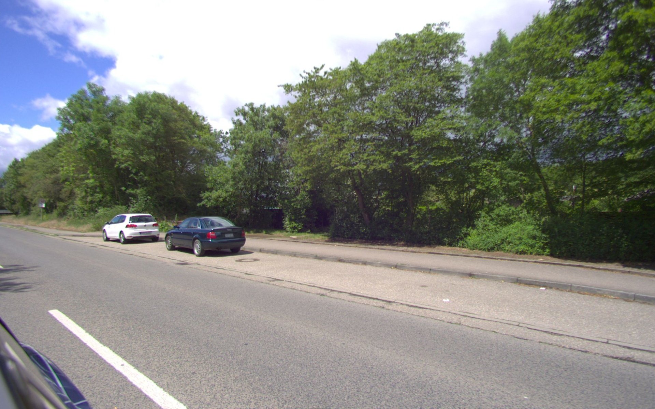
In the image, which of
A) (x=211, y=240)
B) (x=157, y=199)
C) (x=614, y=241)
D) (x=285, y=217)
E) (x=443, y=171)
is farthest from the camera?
(x=285, y=217)

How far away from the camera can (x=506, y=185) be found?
53.7 feet

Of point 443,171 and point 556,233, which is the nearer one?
point 556,233

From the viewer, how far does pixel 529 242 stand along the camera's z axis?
15198 mm

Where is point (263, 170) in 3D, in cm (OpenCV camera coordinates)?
(-556, -305, 3229)

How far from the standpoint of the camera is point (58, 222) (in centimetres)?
3461

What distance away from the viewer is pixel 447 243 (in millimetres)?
18221

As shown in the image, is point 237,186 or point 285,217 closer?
point 237,186

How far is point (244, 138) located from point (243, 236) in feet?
53.6

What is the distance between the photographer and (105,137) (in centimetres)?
2771

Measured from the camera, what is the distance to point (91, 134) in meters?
26.4

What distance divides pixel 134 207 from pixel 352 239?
18.3 meters

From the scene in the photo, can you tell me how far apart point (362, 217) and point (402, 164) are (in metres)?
5.53

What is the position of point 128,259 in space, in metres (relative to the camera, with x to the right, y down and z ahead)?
(-6.56, 1.84, 11.54)

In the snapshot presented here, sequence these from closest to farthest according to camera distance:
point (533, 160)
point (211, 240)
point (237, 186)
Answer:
point (211, 240) < point (533, 160) < point (237, 186)

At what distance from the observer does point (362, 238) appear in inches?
863

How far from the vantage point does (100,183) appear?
1231 inches

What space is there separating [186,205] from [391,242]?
1929cm

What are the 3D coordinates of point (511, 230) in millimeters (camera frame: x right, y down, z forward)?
(8898, 1241, 16030)

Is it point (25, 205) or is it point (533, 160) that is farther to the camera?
point (25, 205)

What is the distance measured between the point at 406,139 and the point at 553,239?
8939mm

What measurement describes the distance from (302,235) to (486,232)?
1393 cm

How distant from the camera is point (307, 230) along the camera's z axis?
2741 cm
